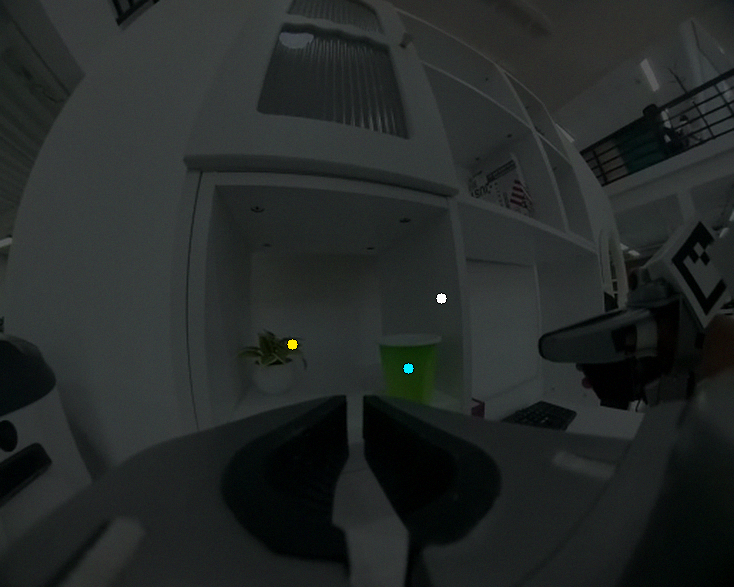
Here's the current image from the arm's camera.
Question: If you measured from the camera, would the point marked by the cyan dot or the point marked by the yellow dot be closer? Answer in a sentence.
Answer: The point marked by the cyan dot is nearer.

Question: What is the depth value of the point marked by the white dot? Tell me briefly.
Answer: Depth: 26.3 centimeters.

